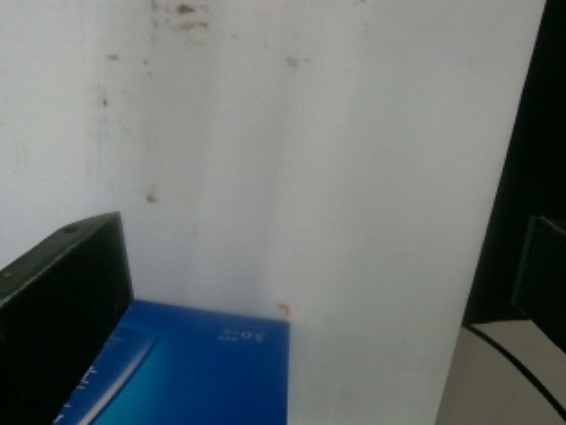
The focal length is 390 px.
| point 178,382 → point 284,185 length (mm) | 150 |
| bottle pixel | no bottle in view |
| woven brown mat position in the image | can't see any woven brown mat |
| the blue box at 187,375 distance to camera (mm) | 238 |
